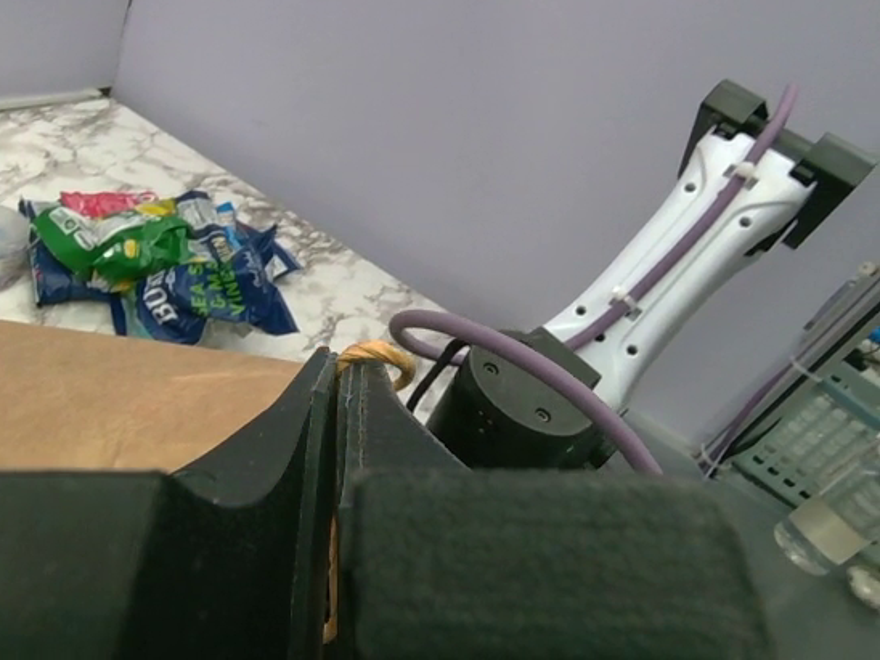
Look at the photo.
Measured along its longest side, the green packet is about 123 millimetres.
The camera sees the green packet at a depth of 559 millimetres.
